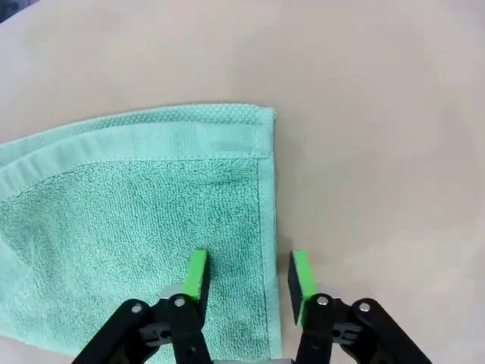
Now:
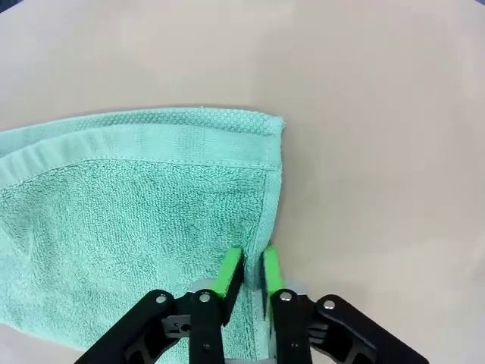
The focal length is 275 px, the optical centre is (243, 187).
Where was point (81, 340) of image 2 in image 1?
hidden
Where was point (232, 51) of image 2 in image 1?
[285, 38]
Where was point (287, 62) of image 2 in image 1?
[337, 49]
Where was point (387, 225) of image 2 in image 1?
[431, 198]
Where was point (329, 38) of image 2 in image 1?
[371, 27]
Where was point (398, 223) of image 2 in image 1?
[439, 196]
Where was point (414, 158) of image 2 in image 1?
[449, 135]
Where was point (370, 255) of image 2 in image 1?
[418, 228]
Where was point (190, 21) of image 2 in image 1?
[241, 9]
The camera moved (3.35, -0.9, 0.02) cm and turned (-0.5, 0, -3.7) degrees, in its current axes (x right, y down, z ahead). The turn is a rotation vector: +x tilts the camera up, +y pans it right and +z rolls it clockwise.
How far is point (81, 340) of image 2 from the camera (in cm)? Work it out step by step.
Same point in image 1: hidden, so can't triangulate
Depth by eye ≈ 15.7 cm
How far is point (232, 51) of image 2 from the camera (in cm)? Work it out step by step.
Same point in image 1: (285, 38)
Lens distortion: too large to triangulate
Depth by eye ≈ 12.9 cm
